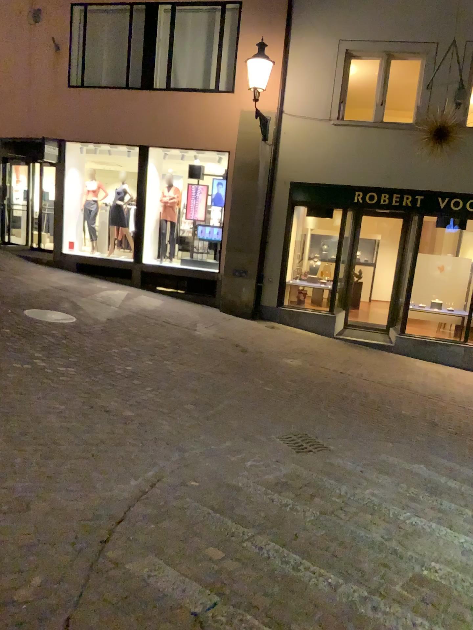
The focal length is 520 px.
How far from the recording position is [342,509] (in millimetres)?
3412

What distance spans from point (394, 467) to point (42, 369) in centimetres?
333

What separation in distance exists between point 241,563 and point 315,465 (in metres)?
1.85

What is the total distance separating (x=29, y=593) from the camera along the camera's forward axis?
206 centimetres

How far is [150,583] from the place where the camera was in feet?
7.22

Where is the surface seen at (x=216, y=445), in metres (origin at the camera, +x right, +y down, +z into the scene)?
(-0.15, 1.12, 4.27)

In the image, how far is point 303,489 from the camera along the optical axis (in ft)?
12.0

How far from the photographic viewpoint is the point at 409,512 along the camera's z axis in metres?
3.58

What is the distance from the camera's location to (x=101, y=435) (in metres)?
3.89

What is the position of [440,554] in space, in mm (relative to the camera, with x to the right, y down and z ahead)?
(1176, 1408, 3006)

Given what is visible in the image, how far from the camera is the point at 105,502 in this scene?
2.92m

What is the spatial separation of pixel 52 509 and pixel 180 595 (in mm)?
944

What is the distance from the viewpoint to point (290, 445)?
4629 millimetres

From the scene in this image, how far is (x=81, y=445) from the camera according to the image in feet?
11.9

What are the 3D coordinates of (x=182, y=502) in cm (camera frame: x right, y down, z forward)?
(-31, 114, 309)
